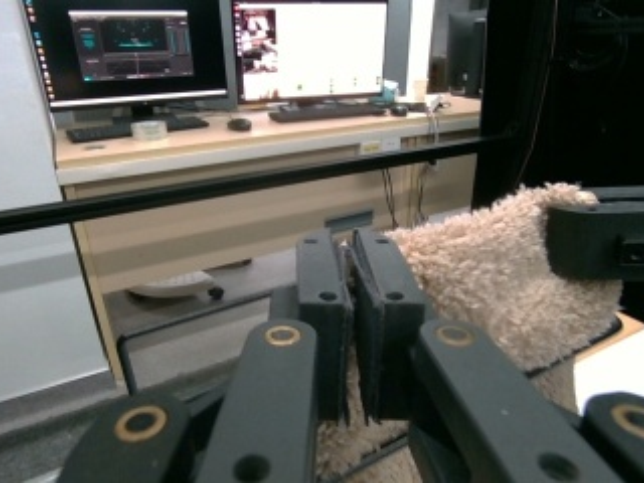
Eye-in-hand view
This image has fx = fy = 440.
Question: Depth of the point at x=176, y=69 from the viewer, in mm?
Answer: The depth is 1505 mm.

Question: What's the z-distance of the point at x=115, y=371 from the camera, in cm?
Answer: 135 cm or so.

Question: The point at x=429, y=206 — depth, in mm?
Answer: It's 1781 mm away.

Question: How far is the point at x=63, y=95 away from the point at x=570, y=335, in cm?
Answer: Estimated: 160 cm.

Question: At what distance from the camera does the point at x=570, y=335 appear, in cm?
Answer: It's roughly 16 cm from the lens.

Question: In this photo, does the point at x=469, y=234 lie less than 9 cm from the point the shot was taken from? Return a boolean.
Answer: False

